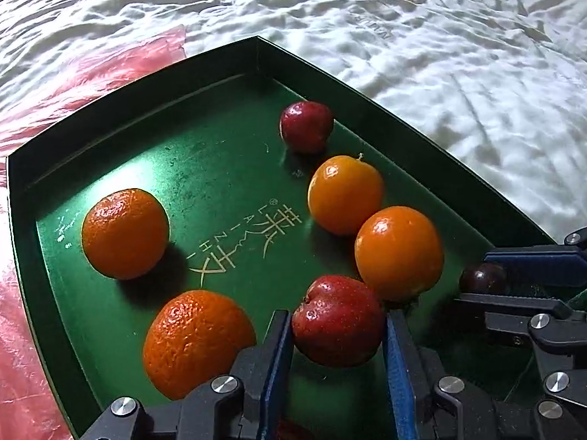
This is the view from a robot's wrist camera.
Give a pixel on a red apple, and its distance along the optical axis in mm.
(336, 321), 104mm
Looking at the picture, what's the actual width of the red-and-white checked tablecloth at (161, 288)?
not visible
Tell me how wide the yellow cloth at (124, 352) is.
yellow cloth not visible
